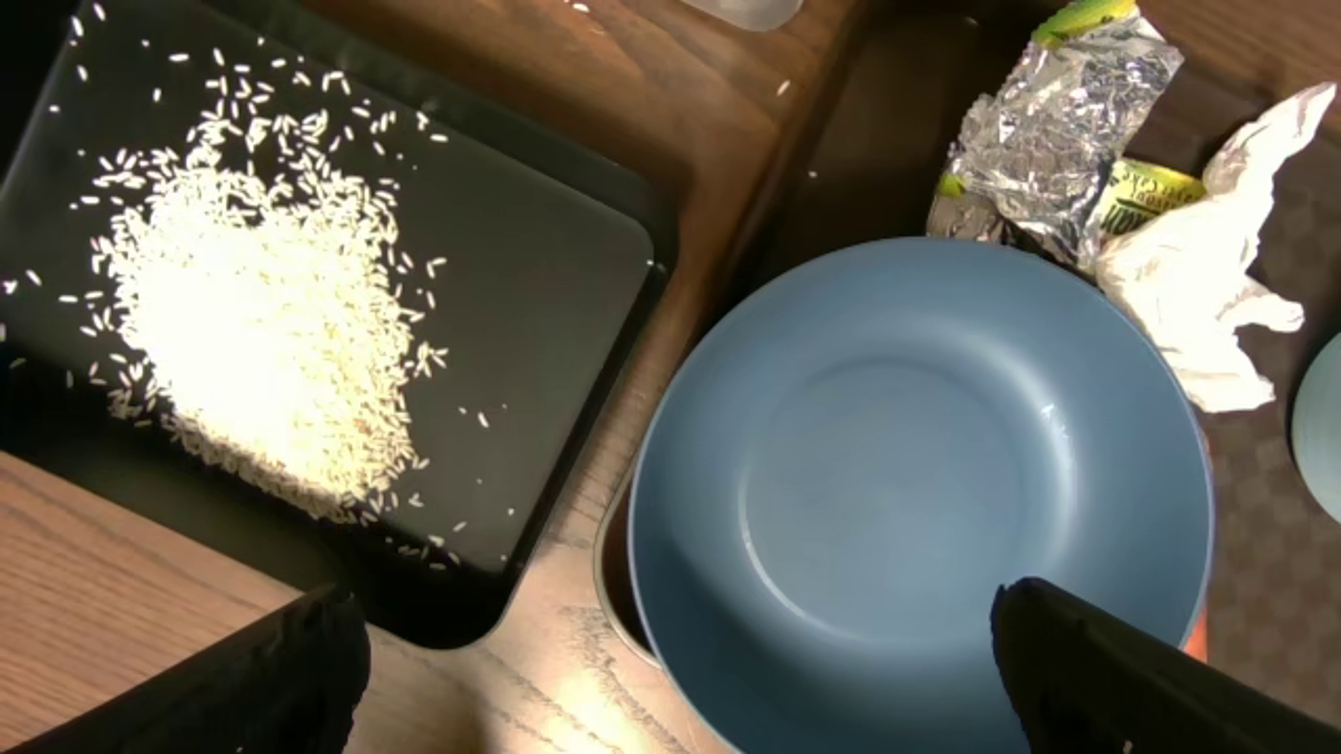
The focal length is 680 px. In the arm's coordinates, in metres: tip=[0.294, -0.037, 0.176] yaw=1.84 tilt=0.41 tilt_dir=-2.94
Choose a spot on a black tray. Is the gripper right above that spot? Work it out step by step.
Black tray: at (547, 223)
Spot straight below the gripper: (661, 458)
Gap right in the picture ~ -0.045 m
Gap up in the picture ~ 0.087 m
Picture right, in the arm's axes = (cos(yaw), sin(yaw)) = (cos(1.84), sin(1.84)) = (-0.266, 0.964)
Picture up, in the arm's axes = (-sin(yaw), cos(yaw)) = (-0.964, -0.266)
Move = gap right * picture right + gap up * picture up = -0.045 * (-0.266, 0.964) + 0.087 * (-0.964, -0.266) = (-0.072, -0.067) m
Target = tip + move = (0.294, -0.037) + (-0.072, -0.067) = (0.222, -0.104) m
Length of the move = sqrt((-0.072)**2 + (-0.067)**2) = 0.098 m
Lined up (within 0.02 m)? 0.098 >= 0.02, so no
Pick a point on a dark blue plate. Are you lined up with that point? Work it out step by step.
Dark blue plate: at (925, 440)
Spot straight below the gripper: (661, 458)
Gap right in the picture ~ 0.107 m
Gap up in the picture ~ 0.001 m
Picture right, in the arm's axes = (cos(yaw), sin(yaw)) = (cos(1.84), sin(1.84)) = (-0.266, 0.964)
Picture up, in the arm's axes = (-sin(yaw), cos(yaw)) = (-0.964, -0.266)
Move = gap right * picture right + gap up * picture up = 0.107 * (-0.266, 0.964) + 0.001 * (-0.964, -0.266) = (-0.029, 0.103) m
Target = tip + move = (0.294, -0.037) + (-0.029, 0.103) = (0.265, 0.066) m
Length of the move = sqrt((-0.029)**2 + 0.103**2) = 0.107 m
Lined up (within 0.02 m)? 0.107 >= 0.02, so no
